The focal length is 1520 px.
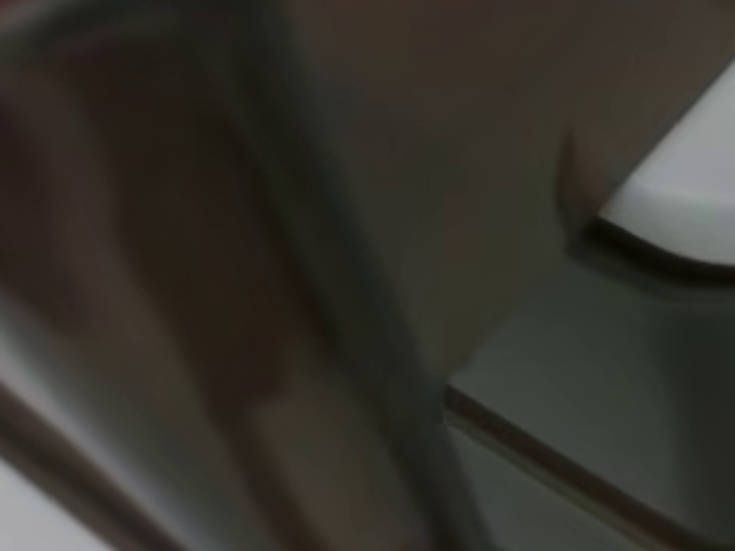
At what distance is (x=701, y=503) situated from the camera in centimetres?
21.5

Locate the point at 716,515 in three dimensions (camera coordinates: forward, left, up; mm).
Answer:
(216, -49, -34)

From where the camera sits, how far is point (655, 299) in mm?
168

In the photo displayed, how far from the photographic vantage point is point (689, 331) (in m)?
0.173

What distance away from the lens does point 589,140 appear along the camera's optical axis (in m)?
0.145

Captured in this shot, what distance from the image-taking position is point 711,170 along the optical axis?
15.3cm

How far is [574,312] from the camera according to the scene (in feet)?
0.606

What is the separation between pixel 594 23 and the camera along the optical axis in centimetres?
13.6

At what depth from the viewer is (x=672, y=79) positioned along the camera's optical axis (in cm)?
15.0

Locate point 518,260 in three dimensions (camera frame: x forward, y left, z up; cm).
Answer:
(14.7, -1.5, 0.1)

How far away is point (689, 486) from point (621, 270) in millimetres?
56

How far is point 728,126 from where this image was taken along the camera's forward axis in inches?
6.08

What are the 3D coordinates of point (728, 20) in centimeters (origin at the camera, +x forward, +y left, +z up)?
(15.2, -3.6, 2.5)

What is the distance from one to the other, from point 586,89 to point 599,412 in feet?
0.260
